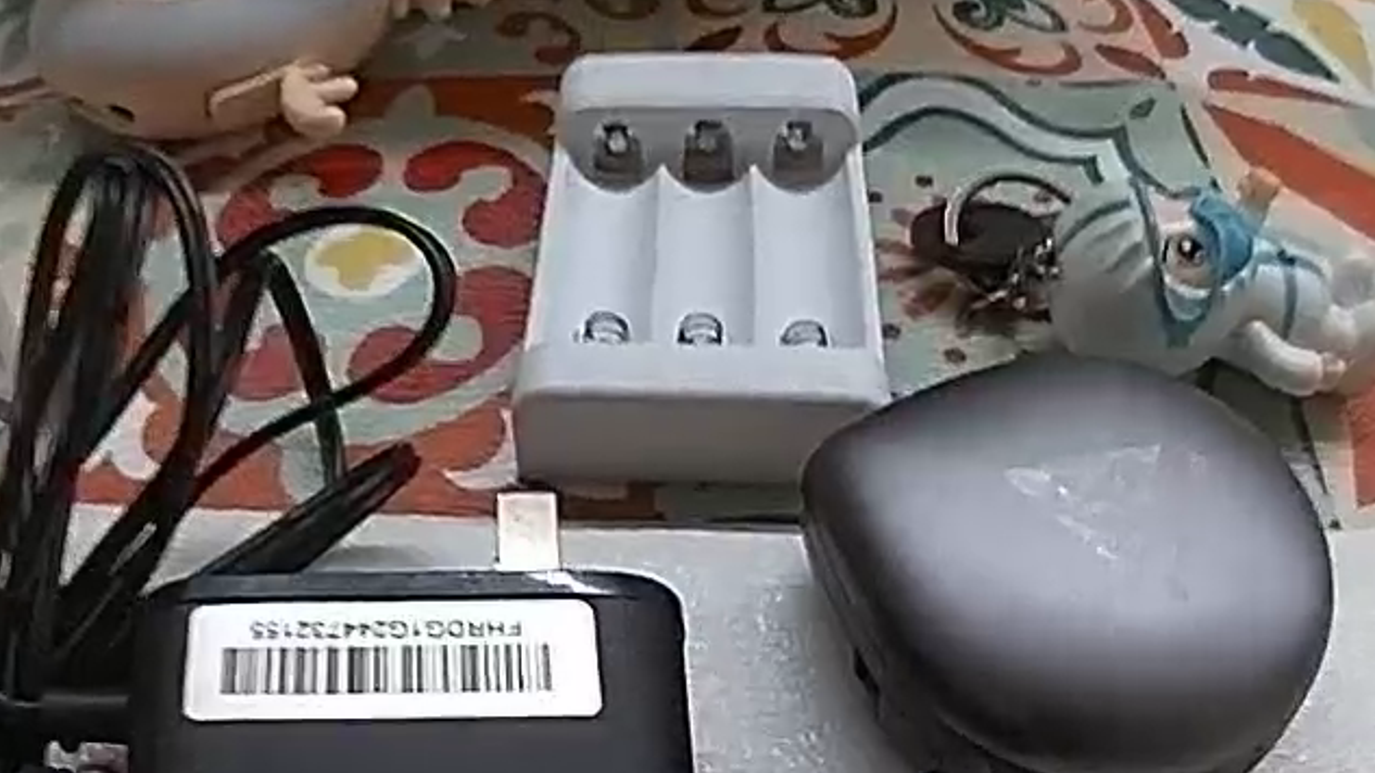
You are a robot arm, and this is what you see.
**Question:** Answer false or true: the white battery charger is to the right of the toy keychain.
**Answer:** False.

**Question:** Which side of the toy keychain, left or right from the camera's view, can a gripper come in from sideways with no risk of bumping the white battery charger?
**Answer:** Right.

